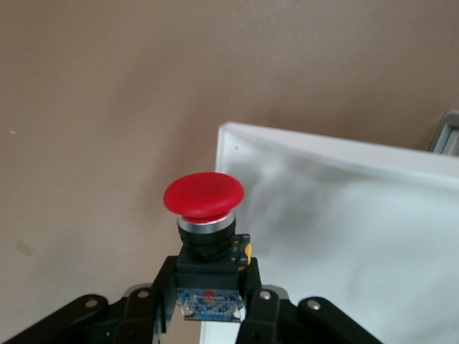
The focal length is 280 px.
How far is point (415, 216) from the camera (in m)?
0.22
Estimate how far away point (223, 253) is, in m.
0.14
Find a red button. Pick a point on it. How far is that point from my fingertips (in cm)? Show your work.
Where the fingertips would meet: at (213, 274), depth ≈ 16.4 cm
Red button: at (203, 197), depth ≈ 12.7 cm
Ahead = object depth - fingertip depth = 12.7 - 16.4 = -3.7 cm
Right of the fingertips ≈ -0.2 cm
Down from the fingertips ≈ -4.9 cm
Total distance = √(ahead² + right² + down²) = √((-3.7)² + (-0.2)² + (-4.9)²) = 6.1 cm
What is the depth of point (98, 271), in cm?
46.9
